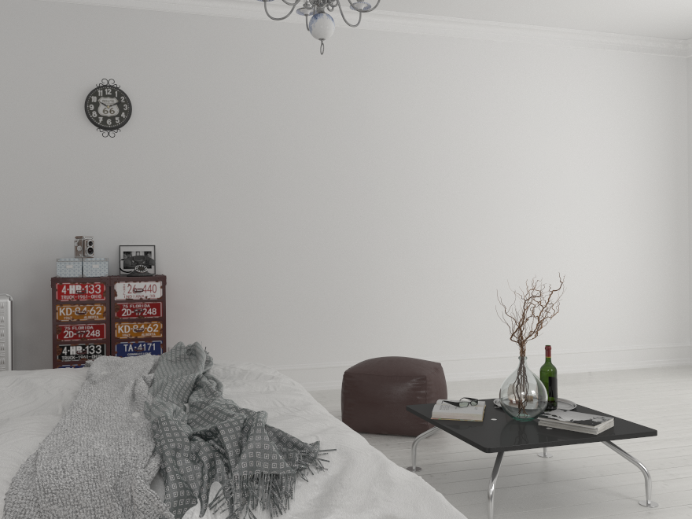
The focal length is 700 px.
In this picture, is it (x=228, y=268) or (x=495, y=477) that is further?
(x=228, y=268)

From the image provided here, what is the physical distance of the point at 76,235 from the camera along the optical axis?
16.3ft

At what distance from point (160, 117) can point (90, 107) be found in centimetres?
50

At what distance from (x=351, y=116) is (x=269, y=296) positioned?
159cm

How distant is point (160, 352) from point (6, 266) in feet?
4.04

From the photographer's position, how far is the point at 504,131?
6027mm

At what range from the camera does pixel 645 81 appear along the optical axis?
6477 mm

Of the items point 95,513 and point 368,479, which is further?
point 368,479

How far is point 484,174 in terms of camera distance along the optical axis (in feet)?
19.6

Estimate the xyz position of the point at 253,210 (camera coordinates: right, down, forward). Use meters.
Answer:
(-0.71, -0.38, 5.37)

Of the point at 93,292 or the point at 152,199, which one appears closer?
the point at 93,292

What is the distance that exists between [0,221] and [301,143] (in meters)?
2.26

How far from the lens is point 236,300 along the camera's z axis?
17.5ft

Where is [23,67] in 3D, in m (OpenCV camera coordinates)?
(-2.27, -1.35, 4.86)

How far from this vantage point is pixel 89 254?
4810 mm

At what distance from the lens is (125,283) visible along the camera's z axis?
481cm

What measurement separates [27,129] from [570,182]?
4.46 m

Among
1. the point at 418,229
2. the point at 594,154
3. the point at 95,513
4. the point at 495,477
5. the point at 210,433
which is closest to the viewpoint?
the point at 95,513

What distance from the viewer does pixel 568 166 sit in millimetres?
6224

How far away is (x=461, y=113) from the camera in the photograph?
19.4 ft

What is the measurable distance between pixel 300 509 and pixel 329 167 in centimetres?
396

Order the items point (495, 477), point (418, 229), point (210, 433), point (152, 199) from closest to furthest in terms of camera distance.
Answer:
1. point (210, 433)
2. point (495, 477)
3. point (152, 199)
4. point (418, 229)

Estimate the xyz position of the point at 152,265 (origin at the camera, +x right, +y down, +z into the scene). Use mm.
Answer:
(-1386, 42, 4983)
